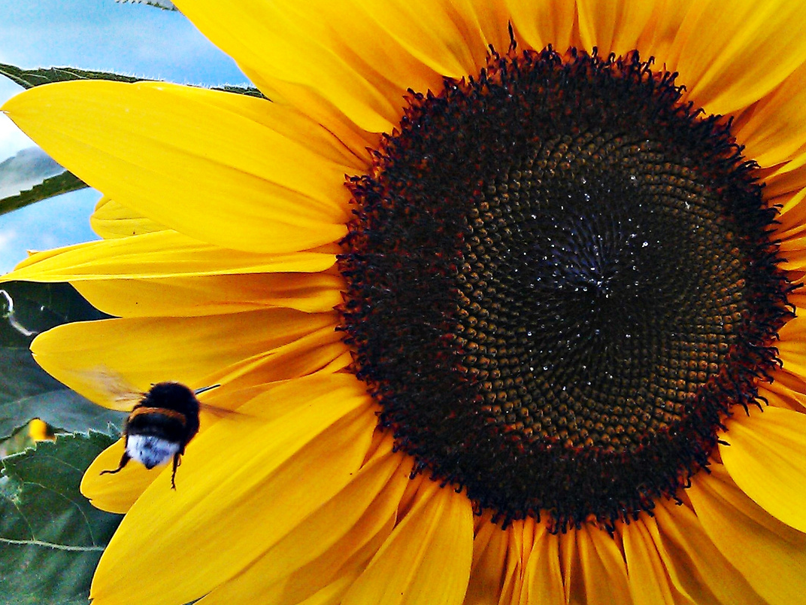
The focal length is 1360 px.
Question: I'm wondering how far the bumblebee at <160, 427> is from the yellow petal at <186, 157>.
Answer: 5.6 cm

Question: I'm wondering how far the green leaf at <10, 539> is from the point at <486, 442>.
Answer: 11.1 cm

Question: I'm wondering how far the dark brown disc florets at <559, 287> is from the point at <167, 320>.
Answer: 8.7 cm

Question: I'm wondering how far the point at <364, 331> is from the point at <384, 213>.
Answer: 2.7 cm

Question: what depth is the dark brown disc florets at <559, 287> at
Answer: 30.9 cm

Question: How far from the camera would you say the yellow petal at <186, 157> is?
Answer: 27.9 cm

